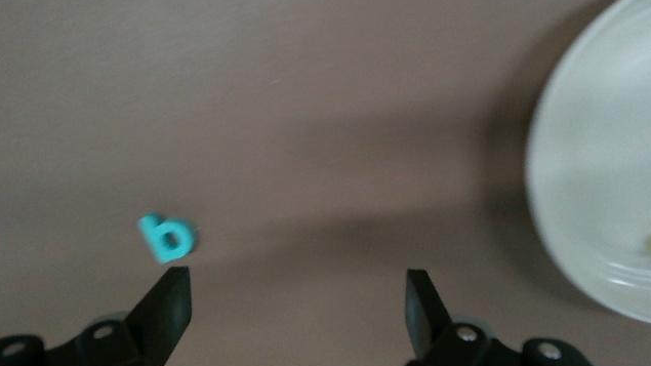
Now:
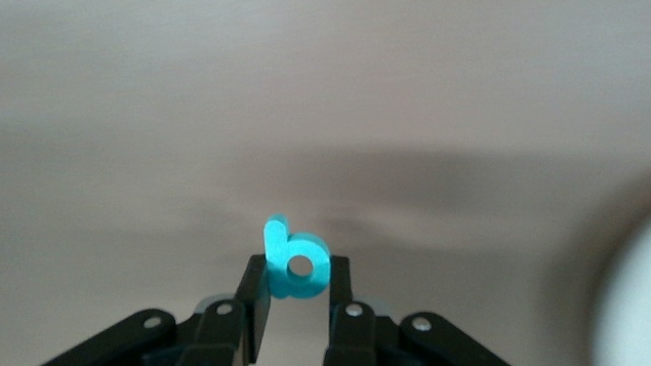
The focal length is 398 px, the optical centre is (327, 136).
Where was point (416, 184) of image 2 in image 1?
[319, 104]
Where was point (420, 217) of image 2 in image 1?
[332, 134]
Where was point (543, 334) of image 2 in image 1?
[477, 213]
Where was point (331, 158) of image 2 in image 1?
[236, 101]
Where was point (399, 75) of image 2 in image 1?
[273, 9]
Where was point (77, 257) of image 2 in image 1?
[51, 245]
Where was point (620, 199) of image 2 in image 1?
[513, 68]
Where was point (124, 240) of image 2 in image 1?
[85, 220]
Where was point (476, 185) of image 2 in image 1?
[373, 90]
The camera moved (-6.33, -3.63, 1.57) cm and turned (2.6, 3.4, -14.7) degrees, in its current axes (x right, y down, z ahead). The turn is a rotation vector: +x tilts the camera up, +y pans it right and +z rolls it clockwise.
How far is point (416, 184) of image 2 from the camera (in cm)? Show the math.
Match in image 1: (319, 104)
Lens distortion: small
Without the rotation = (319, 104) rotated by (-2.6, -3.4, 14.7) degrees = (302, 118)
Parallax in x = 302 - 416 = -114 px
Pixels from centre = 302 - 327 = -25 px
Depth = (focal length * move right - pixels from centre * move ahead) / parallax = (398 * (-6.33) - (-25) * 1.57) / (-114) = (-2519.34 - (-39.25)) / (-114) = -2480.09 / (-114) = 21.8 cm
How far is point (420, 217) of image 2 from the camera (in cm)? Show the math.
Match in image 1: (332, 134)
Lens distortion: small
Without the rotation = (332, 134) rotated by (-2.6, -3.4, 14.7) degrees = (307, 150)
Parallax in x = 307 - 420 = -113 px
Pixels from centre = 307 - 327 = -20 px
Depth = (focal length * move right - pixels from centre * move ahead) / parallax = (398 * (-6.33) - (-20) * 1.57) / (-113) = (-2519.34 - (-31.4)) / (-113) = -2487.94 / (-113) = 22.0 cm
